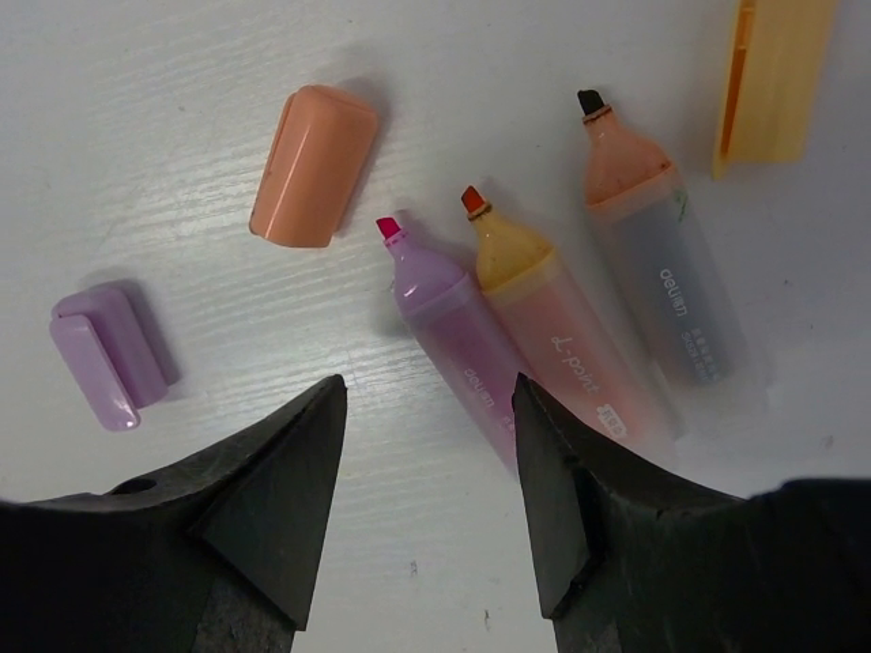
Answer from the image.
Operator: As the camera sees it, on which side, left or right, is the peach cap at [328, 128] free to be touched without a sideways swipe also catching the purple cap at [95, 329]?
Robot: Right.
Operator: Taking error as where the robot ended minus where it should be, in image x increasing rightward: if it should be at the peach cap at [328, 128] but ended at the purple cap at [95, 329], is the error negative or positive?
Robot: Negative.
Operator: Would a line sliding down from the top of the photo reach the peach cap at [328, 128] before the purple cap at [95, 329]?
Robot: Yes.
